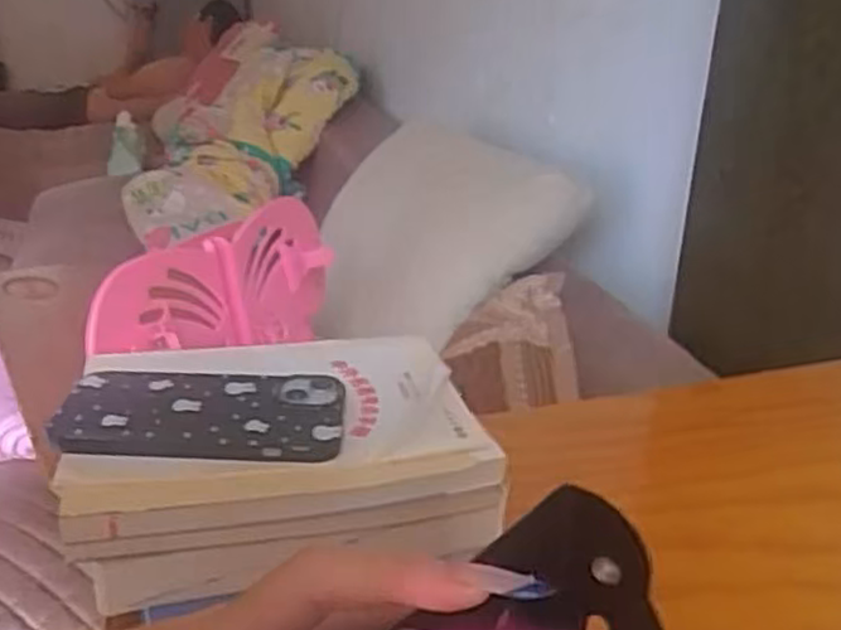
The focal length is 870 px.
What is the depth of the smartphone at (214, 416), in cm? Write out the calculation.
Edges: (50, 420), (344, 425)
True size across the view: about 15.3 cm
Size in the image = sqrt((344 - 50)^2 + (425 - 420)^2) = 294 px
Distance = focal length * true size / size in the image = 870 * 15.3 / 294 = 45.3 cm
